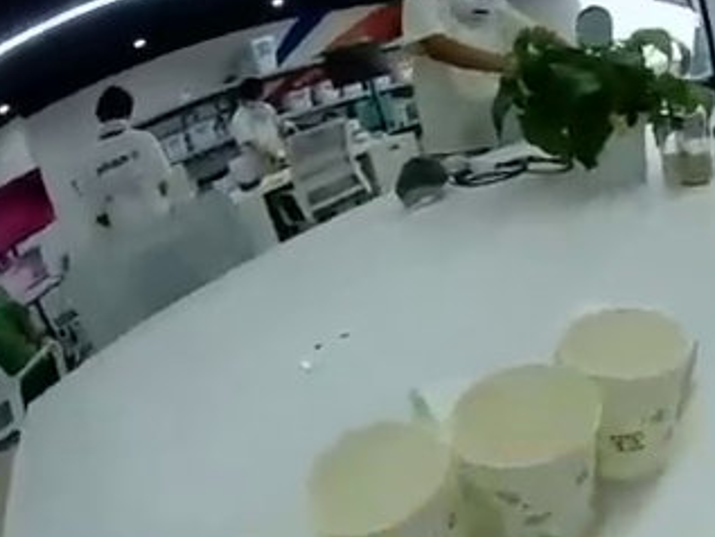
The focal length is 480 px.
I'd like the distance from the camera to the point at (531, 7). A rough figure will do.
roughly 5.6 m
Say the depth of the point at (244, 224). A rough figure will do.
roughly 1.1 m
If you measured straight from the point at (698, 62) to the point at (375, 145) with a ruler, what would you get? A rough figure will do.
roughly 2.1 m
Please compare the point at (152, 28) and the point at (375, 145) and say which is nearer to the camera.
the point at (375, 145)
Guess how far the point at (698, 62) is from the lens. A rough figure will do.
roughly 1.6 m
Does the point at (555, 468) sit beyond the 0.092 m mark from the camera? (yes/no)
yes
